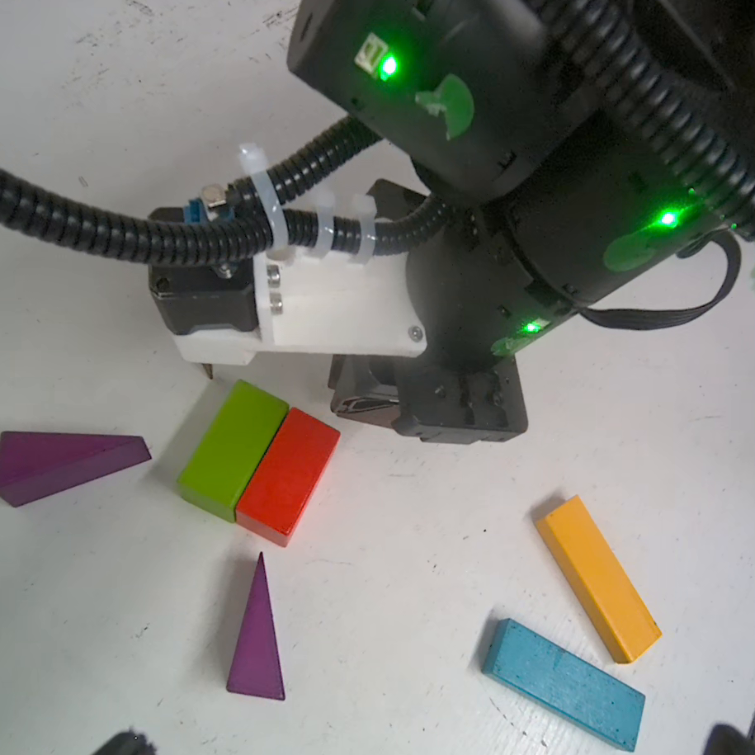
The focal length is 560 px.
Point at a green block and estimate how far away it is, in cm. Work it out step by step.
Pixel: (231, 451)
Endpoints: (202, 508), (260, 389)
Span in the image = √((260 - 202)² + (508 - 389)²) = 132 px
Physical span ≈ 6.3 cm
Distance = focal length × physical span / span in the image = 560 × 6.3 / 132 = 26.7 cm
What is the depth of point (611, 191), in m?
0.143
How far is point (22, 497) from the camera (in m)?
0.261
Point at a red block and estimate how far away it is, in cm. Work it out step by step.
Pixel: (291, 468)
Endpoints: (257, 534), (315, 419)
Span in the image = √((315 - 257)² + (534 - 419)²) = 129 px
Physical span ≈ 6.2 cm
Distance = focal length × physical span / span in the image = 560 × 6.2 / 129 = 26.9 cm
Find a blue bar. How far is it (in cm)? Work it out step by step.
Pixel: (549, 674)
Endpoints: (493, 643), (639, 724)
Span in the image = √((639 - 493)² + (724 - 643)²) = 167 px
Physical span ≈ 9.2 cm
Distance = focal length × physical span / span in the image = 560 × 9.2 / 167 = 30.9 cm
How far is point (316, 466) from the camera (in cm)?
28.7
